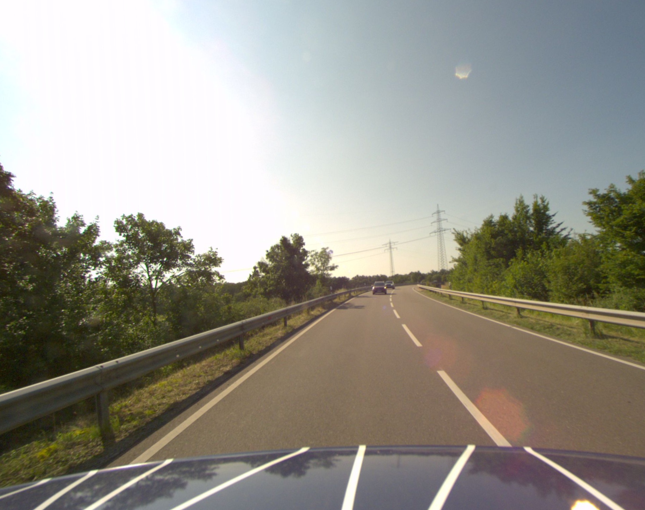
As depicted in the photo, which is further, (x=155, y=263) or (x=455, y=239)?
(x=455, y=239)

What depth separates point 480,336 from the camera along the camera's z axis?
28.5 ft

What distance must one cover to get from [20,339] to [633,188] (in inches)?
664

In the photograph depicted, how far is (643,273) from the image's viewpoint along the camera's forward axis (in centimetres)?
869

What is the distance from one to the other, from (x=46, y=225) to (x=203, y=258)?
5081 millimetres

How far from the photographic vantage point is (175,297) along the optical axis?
11.1 meters

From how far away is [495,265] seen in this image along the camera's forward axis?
2174 cm

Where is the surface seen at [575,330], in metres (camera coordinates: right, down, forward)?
(8.28, 2.42, 9.36)

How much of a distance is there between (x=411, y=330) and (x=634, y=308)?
6.80 m

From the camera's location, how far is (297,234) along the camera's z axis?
84.1 ft

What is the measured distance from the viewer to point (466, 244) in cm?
3063

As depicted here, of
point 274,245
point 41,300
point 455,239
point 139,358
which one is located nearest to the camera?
point 41,300

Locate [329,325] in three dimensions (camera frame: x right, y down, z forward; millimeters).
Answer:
(327, 2754, 12293)

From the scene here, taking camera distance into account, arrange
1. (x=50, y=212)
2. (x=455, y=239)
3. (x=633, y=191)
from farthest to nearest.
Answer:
1. (x=455, y=239)
2. (x=633, y=191)
3. (x=50, y=212)

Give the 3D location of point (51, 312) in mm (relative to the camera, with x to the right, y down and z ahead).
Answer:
(-4854, 1091, 6479)

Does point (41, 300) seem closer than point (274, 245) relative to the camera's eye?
Yes

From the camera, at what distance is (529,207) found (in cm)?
1967

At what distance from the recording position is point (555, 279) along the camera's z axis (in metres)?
12.5

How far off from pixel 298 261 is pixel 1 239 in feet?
63.2

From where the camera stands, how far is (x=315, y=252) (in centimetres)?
3829

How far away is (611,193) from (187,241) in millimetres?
15083

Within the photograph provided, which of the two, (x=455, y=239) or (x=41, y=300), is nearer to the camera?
(x=41, y=300)

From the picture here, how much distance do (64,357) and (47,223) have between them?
4514mm
